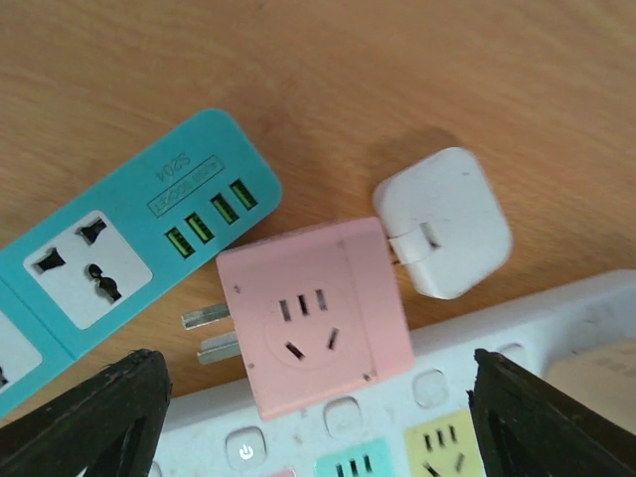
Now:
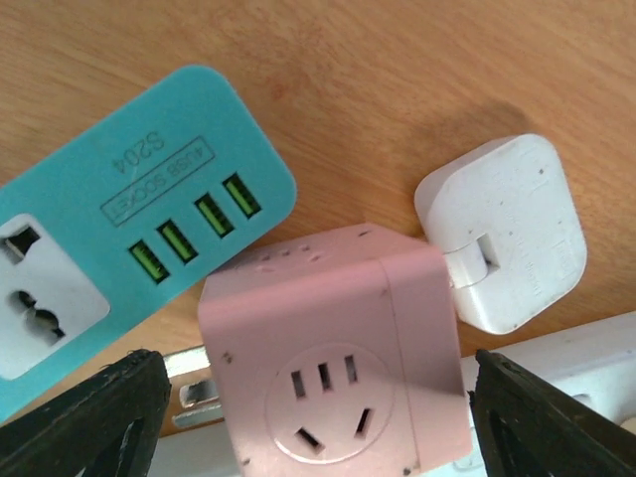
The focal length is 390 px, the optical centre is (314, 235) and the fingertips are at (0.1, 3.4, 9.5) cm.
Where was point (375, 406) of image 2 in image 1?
[340, 328]
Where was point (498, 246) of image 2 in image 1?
[438, 231]
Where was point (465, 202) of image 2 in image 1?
[407, 197]
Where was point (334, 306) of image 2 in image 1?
[306, 254]
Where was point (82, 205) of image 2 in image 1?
[135, 203]
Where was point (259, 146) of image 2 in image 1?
[255, 160]
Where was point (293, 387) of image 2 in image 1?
[281, 311]
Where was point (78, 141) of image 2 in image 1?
[132, 161]
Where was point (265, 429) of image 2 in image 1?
[264, 341]
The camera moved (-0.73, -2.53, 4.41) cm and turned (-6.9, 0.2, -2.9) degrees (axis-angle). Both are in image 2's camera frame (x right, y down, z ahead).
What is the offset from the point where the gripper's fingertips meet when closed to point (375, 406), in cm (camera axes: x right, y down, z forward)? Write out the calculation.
Same point in image 1: (340, 328)
Lens distortion: small
Without the rotation = (340, 328) rotated by (6.9, -0.2, 2.9) degrees = (335, 281)
Disparity in y = 281 - 406 = -125 px
Pixels from centre = 281 - 235 = 46 px
Depth = (focal length * move down - pixels from centre * move ahead) / disparity = (390 * (-2.53) - 46 * 4.41) / (-125) = (-986.7 - 202.86) / (-125) = -1189.56 / (-125) = 9.5 cm
Right of the camera = (x - centre x) * depth / focal length = (375 - 314) * 9.5 / 390 = 1.5 cm
Down from the camera = (y - centre y) * depth / focal length = (406 - 235) * 9.5 / 390 = 4.2 cm
From the fingertips = (right, down, depth) - fingertips = (1.5, 4.2, 9.5) - (0.1, 3.4, 9.5) = (1.4, 0.8, 0.0) cm
Is that point where the fingertips would close? yes
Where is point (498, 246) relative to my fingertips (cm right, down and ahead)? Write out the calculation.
Same point in image 1: (438, 231)
Lens distortion: small
Without the rotation = (438, 231) rotated by (6.9, -0.2, 2.9) degrees = (439, 190)
Disparity in x = 439 - 498 = -59 px
Pixels from centre = 439 - 314 = 125 px
Depth = (focal length * move right - pixels from centre * move ahead) / disparity = (390 * (-0.73) - 125 * 4.41) / (-59) = (-284.7 - 551.25) / (-59) = -835.95 / (-59) = 14.2 cm
Right of the camera = (x - centre x) * depth / focal length = (498 - 314) * 14.2 / 390 = 6.7 cm
Down from the camera = (y - centre y) * depth / focal length = (246 - 235) * 14.2 / 390 = 0.4 cm
From the fingertips = (right, down, depth) - fingertips = (6.7, 0.4, 14.2) - (0.1, 3.4, 9.5) = (6.6, -3.0, 4.7) cm
Is that point where the fingertips would close? no
